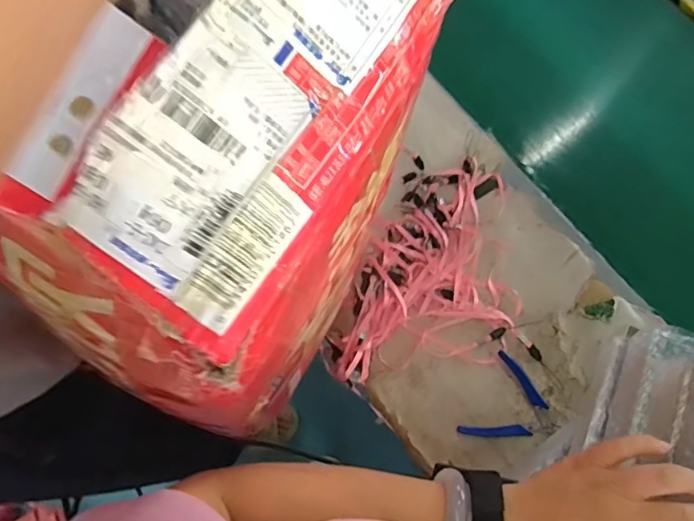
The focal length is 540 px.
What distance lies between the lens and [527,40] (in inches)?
45.23

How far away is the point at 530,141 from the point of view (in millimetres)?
1162

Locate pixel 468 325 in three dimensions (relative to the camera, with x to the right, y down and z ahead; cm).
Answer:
(15.5, 8.4, 67.3)

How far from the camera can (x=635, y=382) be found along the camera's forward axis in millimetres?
481

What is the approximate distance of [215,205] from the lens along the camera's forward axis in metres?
0.230

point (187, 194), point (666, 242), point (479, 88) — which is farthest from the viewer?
point (479, 88)

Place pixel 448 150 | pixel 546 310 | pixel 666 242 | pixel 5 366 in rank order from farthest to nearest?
pixel 666 242, pixel 448 150, pixel 546 310, pixel 5 366

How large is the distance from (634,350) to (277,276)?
42.1cm

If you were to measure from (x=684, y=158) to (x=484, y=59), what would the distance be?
50.2 centimetres

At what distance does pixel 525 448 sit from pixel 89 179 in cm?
55.5

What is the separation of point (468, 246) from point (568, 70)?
0.585 meters

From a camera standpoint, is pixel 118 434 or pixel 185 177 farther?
pixel 118 434

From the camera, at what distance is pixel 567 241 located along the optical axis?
2.335 feet

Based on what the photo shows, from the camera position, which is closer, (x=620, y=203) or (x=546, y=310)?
(x=546, y=310)

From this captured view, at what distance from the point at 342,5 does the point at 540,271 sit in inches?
20.40

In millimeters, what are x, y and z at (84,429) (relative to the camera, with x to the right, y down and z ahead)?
(-287, 188, 597)

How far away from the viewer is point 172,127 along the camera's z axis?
22.9cm

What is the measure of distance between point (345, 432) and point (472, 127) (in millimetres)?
983

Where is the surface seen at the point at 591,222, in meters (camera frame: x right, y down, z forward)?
(0.467, -0.069, 1.015)

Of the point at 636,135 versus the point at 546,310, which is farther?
the point at 636,135

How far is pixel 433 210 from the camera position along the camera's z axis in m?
0.731

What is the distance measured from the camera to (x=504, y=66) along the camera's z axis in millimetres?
1198

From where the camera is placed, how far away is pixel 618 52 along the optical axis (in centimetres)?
99.0
